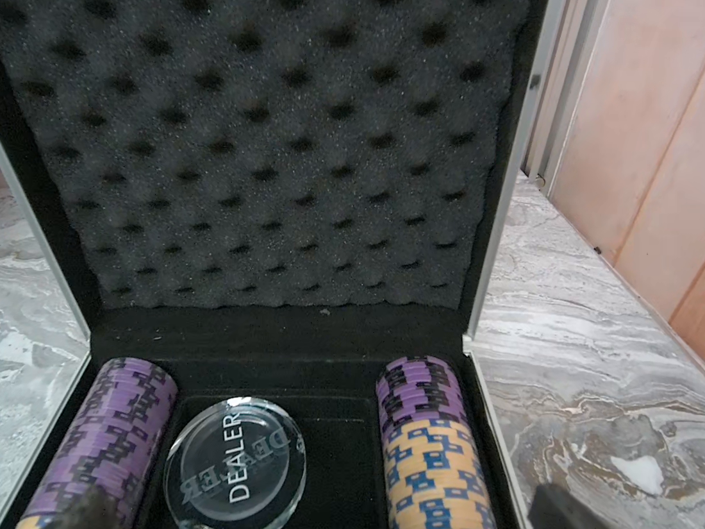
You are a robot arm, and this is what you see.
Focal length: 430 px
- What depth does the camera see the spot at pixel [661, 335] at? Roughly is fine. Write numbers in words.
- eleven inches
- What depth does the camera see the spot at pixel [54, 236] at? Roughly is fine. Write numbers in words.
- seven inches
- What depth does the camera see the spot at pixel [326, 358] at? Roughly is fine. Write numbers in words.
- nine inches
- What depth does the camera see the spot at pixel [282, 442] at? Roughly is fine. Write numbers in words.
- eight inches
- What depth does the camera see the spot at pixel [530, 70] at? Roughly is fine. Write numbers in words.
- six inches
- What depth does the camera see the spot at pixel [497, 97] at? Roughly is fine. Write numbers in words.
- seven inches
